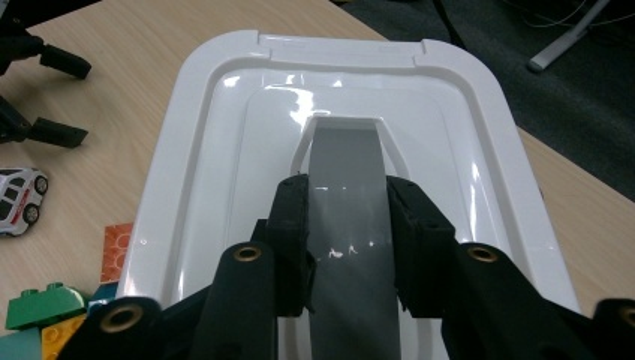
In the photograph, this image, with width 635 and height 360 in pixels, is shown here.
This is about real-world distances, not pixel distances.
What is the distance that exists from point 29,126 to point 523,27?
1.970m

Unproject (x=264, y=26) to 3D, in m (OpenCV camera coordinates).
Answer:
(-0.071, -0.205, 0.435)

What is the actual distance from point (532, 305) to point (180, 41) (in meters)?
0.450

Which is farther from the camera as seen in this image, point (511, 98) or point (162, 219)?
point (511, 98)

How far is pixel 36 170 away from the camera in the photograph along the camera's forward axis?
0.289 metres

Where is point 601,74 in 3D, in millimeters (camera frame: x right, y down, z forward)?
(1308, -484, 1487)

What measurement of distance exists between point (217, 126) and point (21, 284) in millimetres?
223

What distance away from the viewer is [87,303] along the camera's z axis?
232mm

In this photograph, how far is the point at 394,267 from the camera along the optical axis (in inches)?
3.55

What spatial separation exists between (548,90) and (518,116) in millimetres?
247

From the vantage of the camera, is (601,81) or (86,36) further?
(601,81)

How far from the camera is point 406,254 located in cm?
8.4

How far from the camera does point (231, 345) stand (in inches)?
1.98

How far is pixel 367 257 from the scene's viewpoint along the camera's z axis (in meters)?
0.092

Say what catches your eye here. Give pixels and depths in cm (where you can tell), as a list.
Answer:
- white lid (225, 113): 18.3 cm
- grey handle (348, 170)

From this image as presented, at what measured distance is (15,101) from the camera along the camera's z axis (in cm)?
33.9

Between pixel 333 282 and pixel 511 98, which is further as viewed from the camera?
pixel 511 98

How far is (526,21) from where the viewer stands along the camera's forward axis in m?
1.633
